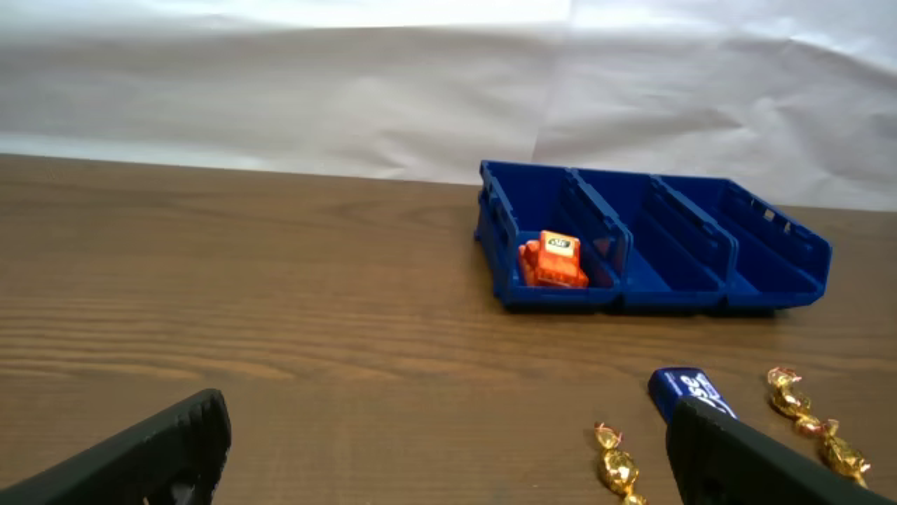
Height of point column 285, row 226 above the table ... 0 cm
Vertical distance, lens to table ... 25 cm
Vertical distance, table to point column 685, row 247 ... 5 cm
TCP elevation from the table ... 17 cm
